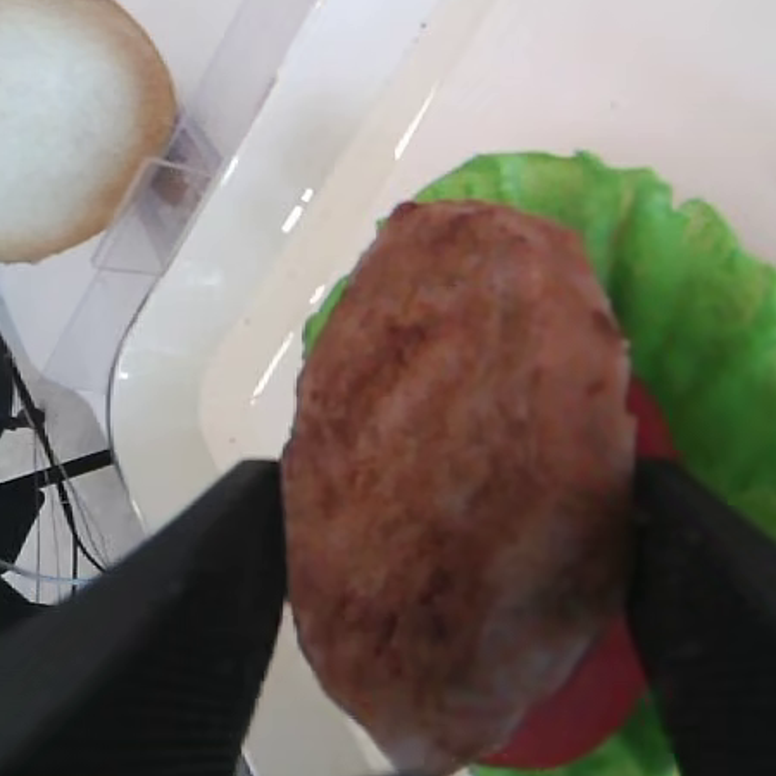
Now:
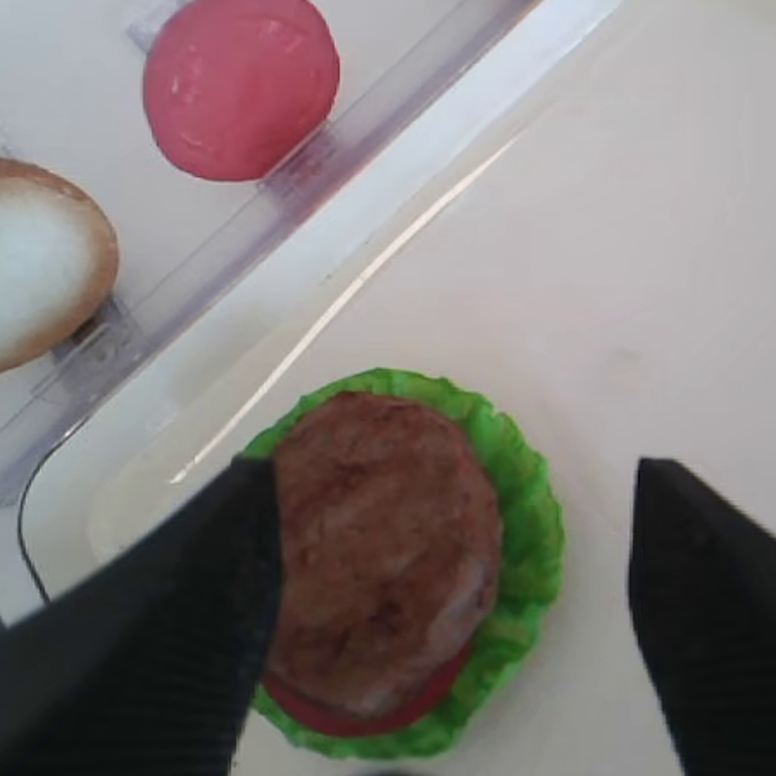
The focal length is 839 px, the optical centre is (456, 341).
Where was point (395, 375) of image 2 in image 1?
[505, 162]
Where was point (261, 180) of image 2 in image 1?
out of view
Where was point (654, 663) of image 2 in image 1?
on the gripper
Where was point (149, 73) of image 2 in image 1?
out of view
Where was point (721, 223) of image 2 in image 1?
out of view
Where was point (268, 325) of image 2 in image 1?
[353, 119]
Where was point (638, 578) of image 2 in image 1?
on the gripper
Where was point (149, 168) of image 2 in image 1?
out of view
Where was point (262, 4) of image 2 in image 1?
out of view
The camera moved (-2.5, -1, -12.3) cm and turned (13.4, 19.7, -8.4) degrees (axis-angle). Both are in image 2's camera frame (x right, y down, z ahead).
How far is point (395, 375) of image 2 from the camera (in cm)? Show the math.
Same point in image 1: (505, 162)
Lens distortion: small
Corrected for the turn = (505, 162) rotated by (-13.4, -19.7, 8.4) degrees = (224, 347)
Parallax in x = 224 - 395 = -171 px
Pixels from centre = 224 - 456 = -232 px
Depth = (focal length * move right - pixels from centre * move ahead) / parallax = (839 * (-2.5) - (-232) * (-12.3)) / (-171) = (-2097.5 - 2853.6) / (-171) = -4951.1 / (-171) = 29.0 cm
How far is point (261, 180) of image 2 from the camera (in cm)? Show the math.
Same point in image 1: out of view, so can't triangulate
Estimated depth ≈ 36.2 cm
